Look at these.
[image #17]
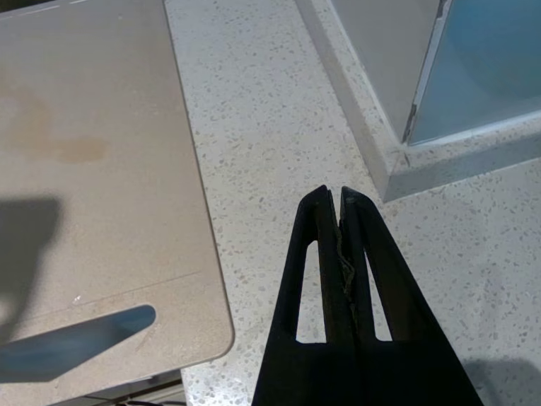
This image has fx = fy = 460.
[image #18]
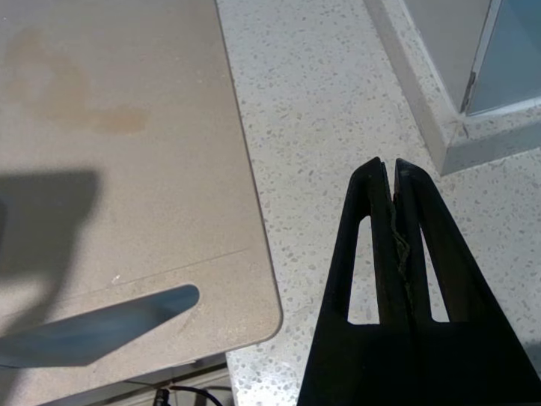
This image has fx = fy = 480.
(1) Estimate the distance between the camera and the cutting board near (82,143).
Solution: Approximately 42.3 cm.
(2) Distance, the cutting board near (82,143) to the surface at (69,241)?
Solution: Approximately 8.4 cm.
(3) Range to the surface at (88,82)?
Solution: Approximately 44.8 cm.
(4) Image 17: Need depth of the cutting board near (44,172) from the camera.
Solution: Approximately 40.7 cm.
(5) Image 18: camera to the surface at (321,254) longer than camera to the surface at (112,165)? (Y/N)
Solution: N.
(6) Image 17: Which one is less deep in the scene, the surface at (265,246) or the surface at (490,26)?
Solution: The surface at (490,26).
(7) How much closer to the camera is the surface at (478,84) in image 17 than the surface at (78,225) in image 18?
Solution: 10.9 cm.
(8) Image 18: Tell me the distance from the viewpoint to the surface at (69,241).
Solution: Approximately 39.0 cm.
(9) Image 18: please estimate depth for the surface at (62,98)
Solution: Approximately 44.6 cm.
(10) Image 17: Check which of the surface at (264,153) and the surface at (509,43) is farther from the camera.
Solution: The surface at (264,153).
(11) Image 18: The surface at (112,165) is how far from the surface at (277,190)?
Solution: Approximately 13.6 cm.
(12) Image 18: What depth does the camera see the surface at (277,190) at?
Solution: Approximately 37.6 cm.
